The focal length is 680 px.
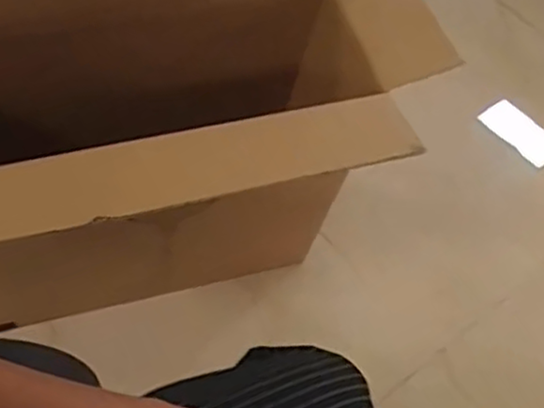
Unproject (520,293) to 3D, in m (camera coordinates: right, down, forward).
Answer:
(0.454, 0.163, 1.365)

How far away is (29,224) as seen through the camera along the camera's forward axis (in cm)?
69.2

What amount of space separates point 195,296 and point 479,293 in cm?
52.9

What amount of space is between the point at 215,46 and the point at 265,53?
84 millimetres

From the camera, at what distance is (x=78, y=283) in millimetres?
1083

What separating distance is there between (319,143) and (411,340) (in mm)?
661

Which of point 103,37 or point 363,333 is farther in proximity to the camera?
point 363,333

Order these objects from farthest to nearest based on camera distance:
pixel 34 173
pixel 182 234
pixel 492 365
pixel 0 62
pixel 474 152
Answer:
pixel 474 152 > pixel 492 365 > pixel 182 234 > pixel 0 62 > pixel 34 173

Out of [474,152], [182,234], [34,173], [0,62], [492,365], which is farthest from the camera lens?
[474,152]

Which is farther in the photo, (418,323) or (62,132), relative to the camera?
(418,323)

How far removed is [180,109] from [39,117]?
0.24 m

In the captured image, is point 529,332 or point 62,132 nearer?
point 62,132

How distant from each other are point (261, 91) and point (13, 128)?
16.40 inches

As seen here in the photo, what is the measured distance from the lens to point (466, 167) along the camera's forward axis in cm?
144.1

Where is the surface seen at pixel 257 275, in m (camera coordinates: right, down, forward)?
(-0.030, 0.132, 1.293)

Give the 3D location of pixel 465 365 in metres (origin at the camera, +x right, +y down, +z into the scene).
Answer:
(0.347, 0.292, 1.331)

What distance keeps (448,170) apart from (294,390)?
0.90m

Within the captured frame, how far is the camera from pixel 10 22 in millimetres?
871

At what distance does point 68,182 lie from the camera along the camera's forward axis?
2.378 feet

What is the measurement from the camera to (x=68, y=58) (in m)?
0.99

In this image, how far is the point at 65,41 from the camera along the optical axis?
0.96 m

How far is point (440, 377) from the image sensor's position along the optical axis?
4.136ft

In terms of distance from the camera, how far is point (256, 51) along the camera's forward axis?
1.07 m
